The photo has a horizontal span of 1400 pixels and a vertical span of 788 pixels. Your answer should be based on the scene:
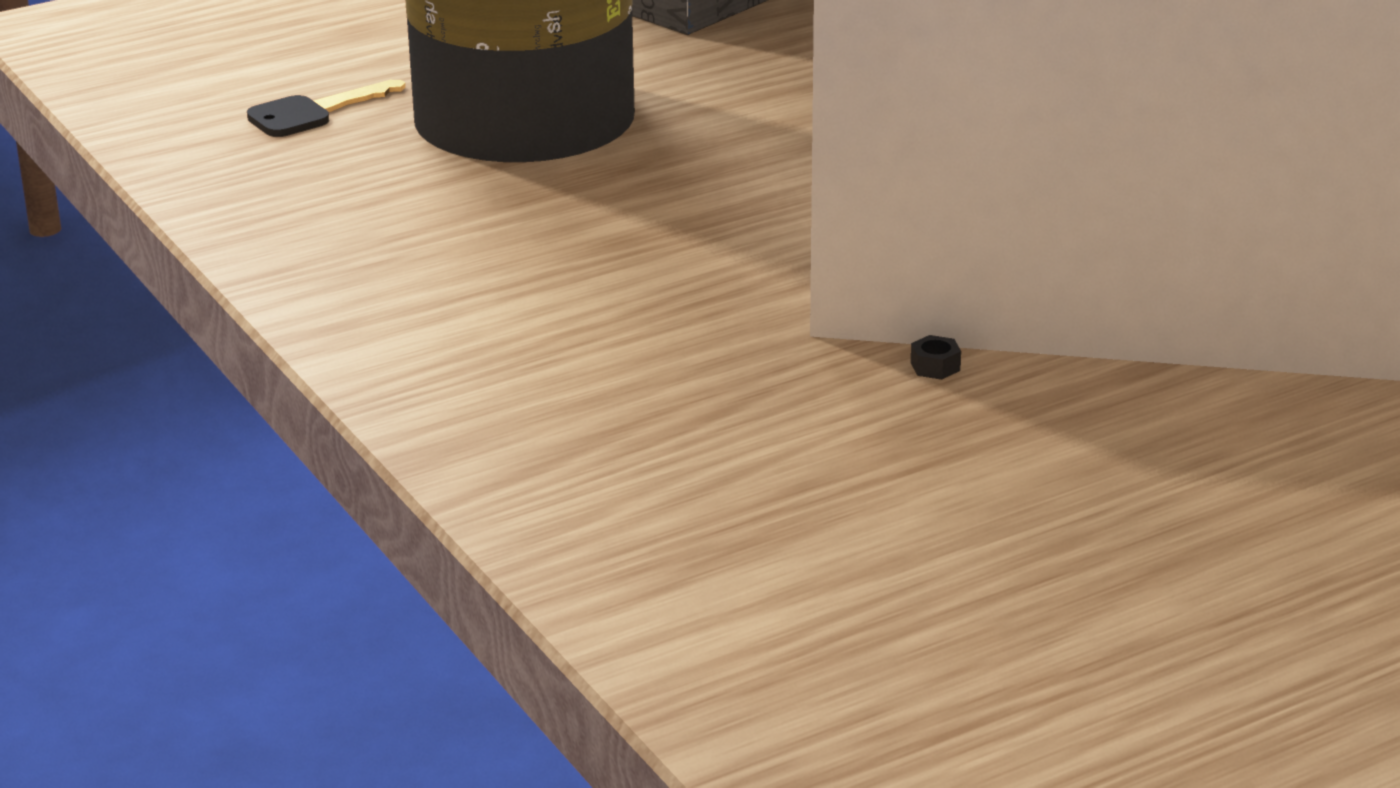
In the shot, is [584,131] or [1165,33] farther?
[584,131]

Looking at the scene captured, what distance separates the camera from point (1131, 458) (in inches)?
28.48

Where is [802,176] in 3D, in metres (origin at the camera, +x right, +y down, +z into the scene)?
(0.034, -0.071, 0.877)

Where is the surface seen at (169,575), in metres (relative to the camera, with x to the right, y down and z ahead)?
(-0.381, 0.130, 1.924)

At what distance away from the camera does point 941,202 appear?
75.5 cm

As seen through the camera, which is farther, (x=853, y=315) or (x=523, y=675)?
(x=853, y=315)

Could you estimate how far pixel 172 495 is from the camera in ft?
6.62

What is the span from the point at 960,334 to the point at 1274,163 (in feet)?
0.34

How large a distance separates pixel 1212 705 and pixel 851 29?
21.7 centimetres

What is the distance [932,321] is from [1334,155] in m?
0.12

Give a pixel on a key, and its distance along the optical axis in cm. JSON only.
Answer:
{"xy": [310, 111], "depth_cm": 91.9}

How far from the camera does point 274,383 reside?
78.3 centimetres

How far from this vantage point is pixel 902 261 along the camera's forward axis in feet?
2.51

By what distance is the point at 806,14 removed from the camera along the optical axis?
1.00 m

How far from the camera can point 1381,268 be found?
0.74 m

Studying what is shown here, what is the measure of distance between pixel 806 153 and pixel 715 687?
299 mm

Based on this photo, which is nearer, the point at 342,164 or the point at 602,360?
the point at 602,360

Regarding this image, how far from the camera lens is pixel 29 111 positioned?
0.95 m
